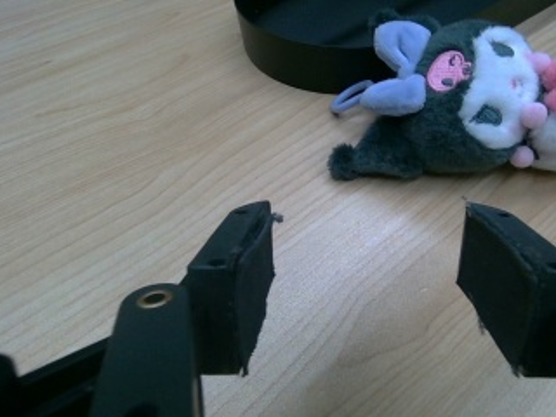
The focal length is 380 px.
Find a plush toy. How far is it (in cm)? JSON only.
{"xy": [468, 120], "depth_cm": 15.7}
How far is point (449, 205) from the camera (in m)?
0.18
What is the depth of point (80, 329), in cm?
14.5
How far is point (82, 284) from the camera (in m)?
0.16
